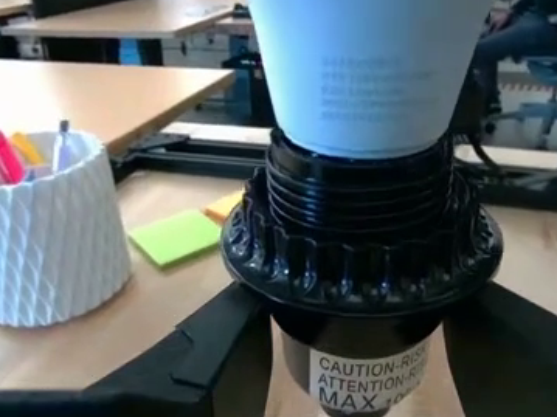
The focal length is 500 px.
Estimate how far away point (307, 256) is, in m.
0.08
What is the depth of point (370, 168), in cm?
7.8
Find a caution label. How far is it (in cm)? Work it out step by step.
Position in the image: (356, 385)
Edge pixels: (309, 384), (425, 373)
Apparent size = √((425 - 309)² + (384 - 373)²) = 117 px
True size ≈ 2.4 cm
Distance from the camera = focal length · true size / apparent size = 500 · 2.4 / 117 = 10.3 cm
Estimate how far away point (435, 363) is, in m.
0.35
